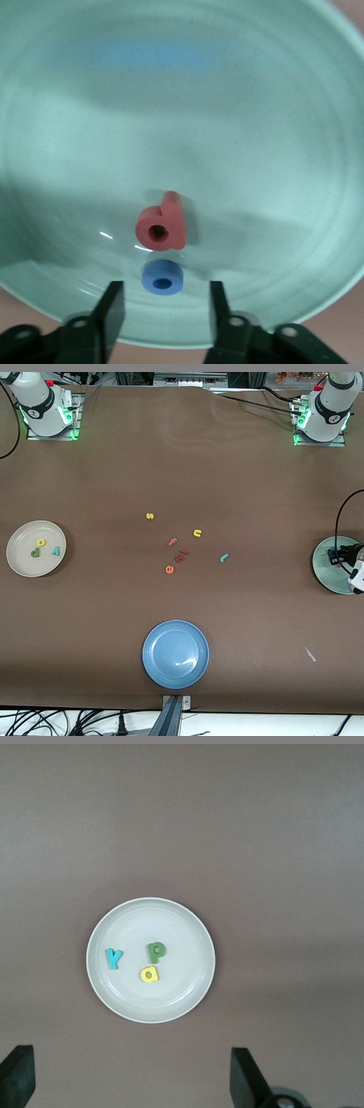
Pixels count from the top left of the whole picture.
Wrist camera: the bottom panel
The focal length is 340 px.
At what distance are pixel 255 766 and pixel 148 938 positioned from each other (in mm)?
301

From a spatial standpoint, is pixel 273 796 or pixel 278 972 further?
pixel 278 972

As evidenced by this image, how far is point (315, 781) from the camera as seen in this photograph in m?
0.506

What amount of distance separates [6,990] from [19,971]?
0.138 ft

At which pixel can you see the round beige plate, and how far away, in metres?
(186, 984), 0.532 metres

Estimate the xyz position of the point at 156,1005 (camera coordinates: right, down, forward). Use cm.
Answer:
(-4.2, 12.7, 53.4)

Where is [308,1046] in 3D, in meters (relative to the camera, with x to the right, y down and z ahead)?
(0.206, 0.197, 0.556)

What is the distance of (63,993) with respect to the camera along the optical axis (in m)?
0.535

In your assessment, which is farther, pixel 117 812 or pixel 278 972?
pixel 278 972

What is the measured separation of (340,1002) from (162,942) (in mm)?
302

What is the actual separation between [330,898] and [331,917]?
0.097 ft

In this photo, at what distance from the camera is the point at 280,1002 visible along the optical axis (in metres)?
0.546

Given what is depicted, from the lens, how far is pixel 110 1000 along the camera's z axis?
522 millimetres

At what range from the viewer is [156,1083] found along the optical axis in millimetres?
558

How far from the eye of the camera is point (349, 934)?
0.536 m

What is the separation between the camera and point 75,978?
53.2 cm

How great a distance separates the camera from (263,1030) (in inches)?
21.68

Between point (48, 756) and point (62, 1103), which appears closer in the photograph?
point (48, 756)
